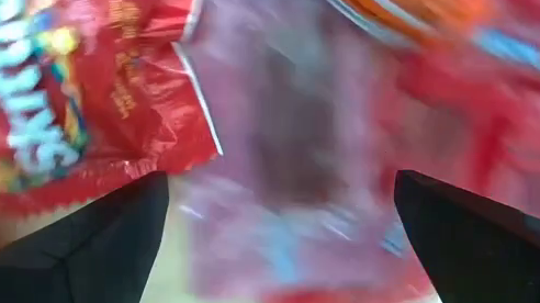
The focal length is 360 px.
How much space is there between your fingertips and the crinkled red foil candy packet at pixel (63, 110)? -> roughly 7 cm
